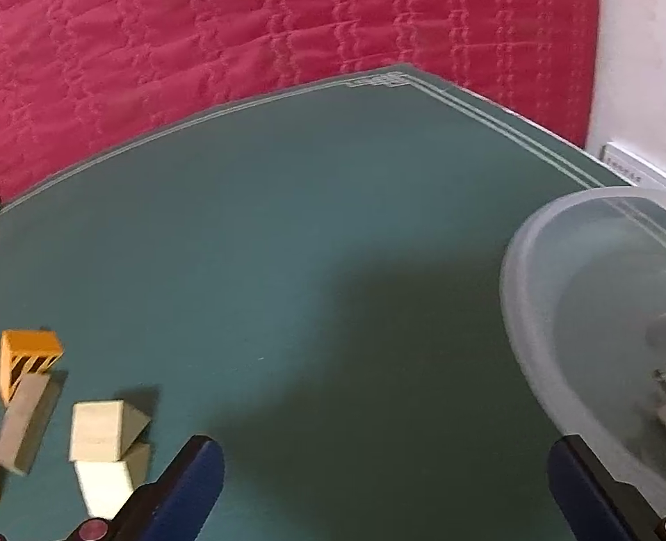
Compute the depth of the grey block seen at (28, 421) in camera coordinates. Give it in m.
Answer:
Its depth is about 0.182m.
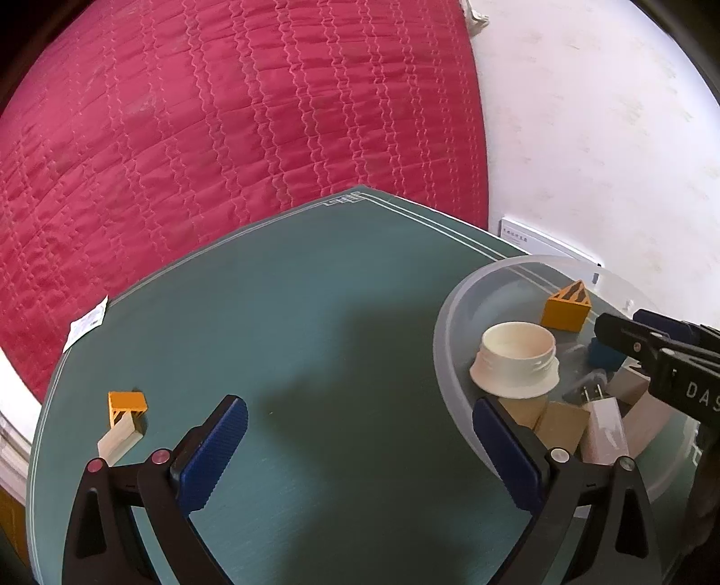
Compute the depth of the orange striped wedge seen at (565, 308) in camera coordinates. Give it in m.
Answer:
Its depth is about 0.179m.
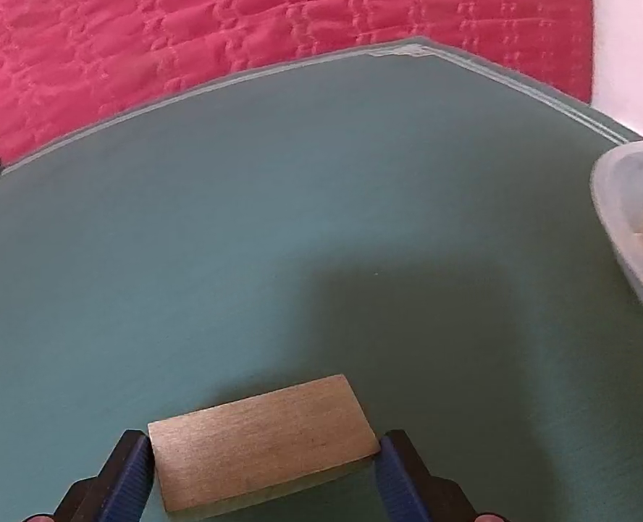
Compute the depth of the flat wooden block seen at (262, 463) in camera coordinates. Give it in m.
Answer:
Its depth is about 0.105m.
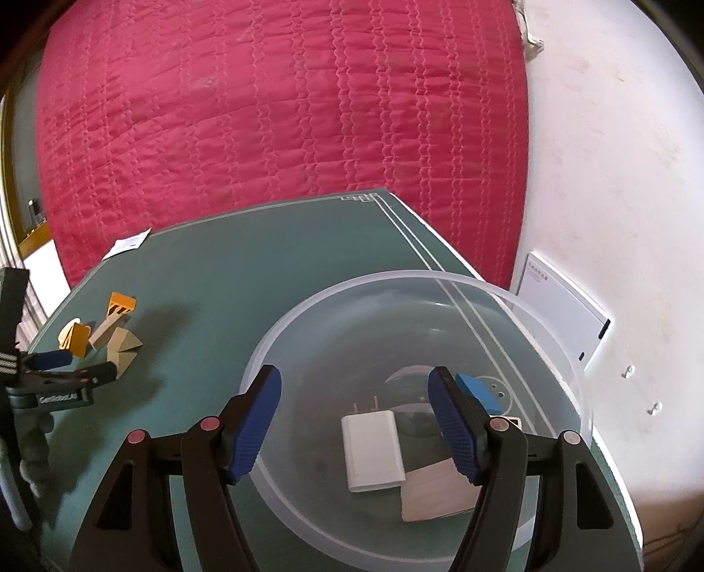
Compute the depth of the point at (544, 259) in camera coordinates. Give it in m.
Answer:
Its depth is about 0.725m.
